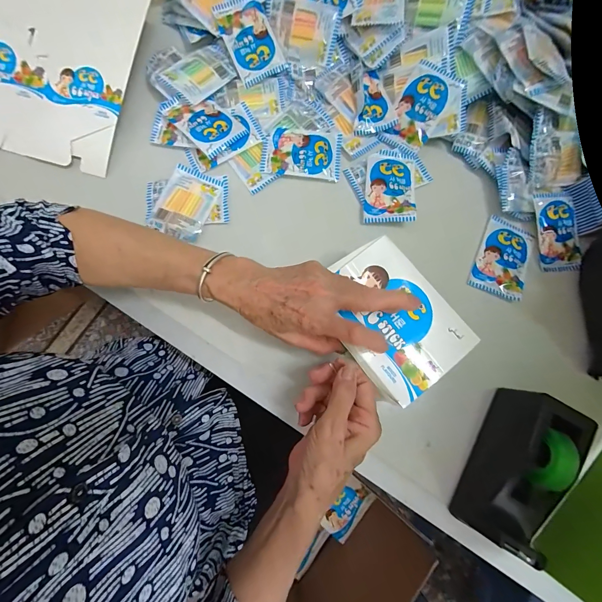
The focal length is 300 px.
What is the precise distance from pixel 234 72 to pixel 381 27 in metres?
0.21

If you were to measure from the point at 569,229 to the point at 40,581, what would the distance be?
0.59 meters

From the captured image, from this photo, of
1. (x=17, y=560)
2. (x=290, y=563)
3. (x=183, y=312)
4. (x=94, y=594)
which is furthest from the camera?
(x=183, y=312)

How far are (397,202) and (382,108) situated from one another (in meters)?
0.14

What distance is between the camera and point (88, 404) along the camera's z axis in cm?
25.0

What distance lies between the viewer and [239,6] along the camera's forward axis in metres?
0.41

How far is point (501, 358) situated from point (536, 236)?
0.559 feet

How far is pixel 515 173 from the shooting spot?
1.279 ft

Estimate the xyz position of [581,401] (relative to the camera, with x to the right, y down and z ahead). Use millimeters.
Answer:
(327, 117, 352)

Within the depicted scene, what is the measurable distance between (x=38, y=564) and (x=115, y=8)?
574 mm

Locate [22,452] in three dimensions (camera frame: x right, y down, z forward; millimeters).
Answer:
(-174, 95, 189)

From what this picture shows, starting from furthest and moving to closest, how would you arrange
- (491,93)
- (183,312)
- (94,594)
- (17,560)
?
(491,93), (183,312), (94,594), (17,560)

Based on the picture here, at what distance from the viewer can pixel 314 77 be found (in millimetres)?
426

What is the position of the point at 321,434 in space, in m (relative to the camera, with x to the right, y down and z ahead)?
(0.017, 0.110, 0.249)

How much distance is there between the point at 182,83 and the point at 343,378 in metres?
0.42

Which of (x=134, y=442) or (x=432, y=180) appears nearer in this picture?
(x=134, y=442)

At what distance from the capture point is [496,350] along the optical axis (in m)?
0.37

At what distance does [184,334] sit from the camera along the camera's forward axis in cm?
35.7

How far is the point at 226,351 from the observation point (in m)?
0.36

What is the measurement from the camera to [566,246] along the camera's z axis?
0.39m

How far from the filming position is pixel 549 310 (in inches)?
15.14

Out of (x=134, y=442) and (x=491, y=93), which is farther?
(x=491, y=93)

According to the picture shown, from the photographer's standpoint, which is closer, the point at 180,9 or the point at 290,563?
the point at 290,563
